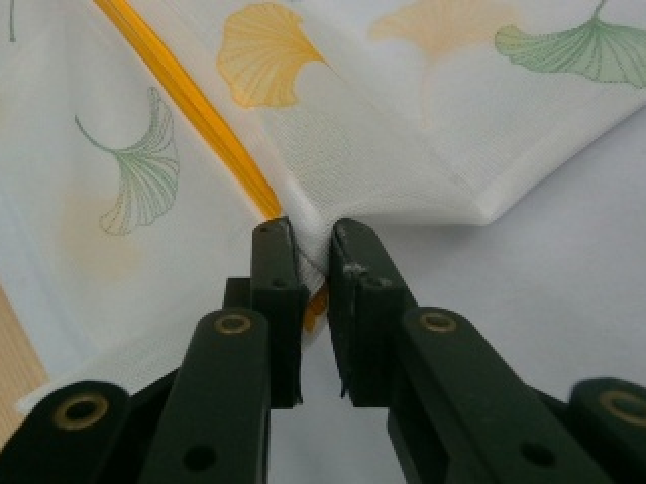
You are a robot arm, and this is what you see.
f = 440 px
Where along the depth axis is point (596, 277), counting from the camera? Give it in centimetres. Just the number. -> 14
Work out how far point (424, 45) is from the camera's viewpoint. Give it in centimetres. Just the number. -> 17
From where the camera is, is point (640, 321) the more distant one compared to point (59, 331)? Answer yes or no. -> No.
Give an estimate of the distance between point (79, 45) and point (552, 41). Give it in centimetres. Just the number. -> 20
Say which is nearer to the lens: point (552, 41) or point (79, 45). -> point (552, 41)
From where this photo was taken, how far away is point (21, 176)? Give it in centimetres. Just the number. -> 19
